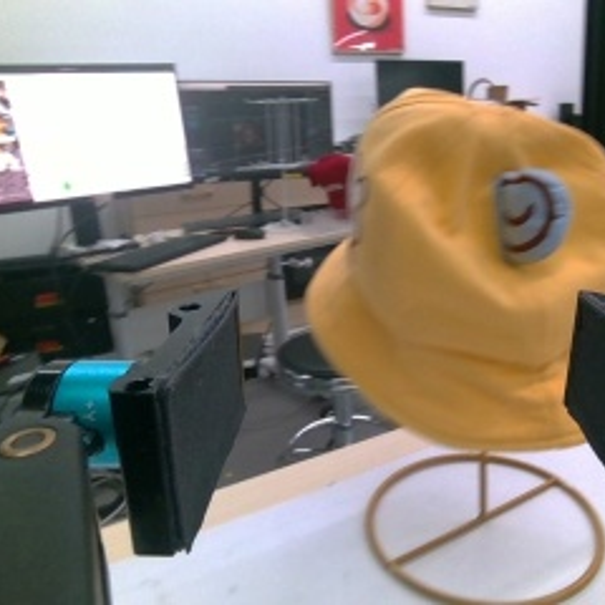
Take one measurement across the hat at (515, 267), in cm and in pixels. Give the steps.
True span ~ 15.9 cm
Endpoints: (454, 445), (564, 126)
Apparent span = sqrt((564 - 454)**2 + (445 - 126)**2) = 337 px
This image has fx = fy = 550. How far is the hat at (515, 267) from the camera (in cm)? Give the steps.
Distance from the camera = focal length * true span / apparent span = 550 * 15.9 / 337 = 25.9 cm
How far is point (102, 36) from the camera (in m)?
2.657
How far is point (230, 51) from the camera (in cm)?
296.1
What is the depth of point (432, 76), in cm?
338.4
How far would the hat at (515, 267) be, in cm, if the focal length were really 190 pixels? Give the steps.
Distance from the camera = focal length * true span / apparent span = 190 * 15.9 / 337 = 9.0 cm
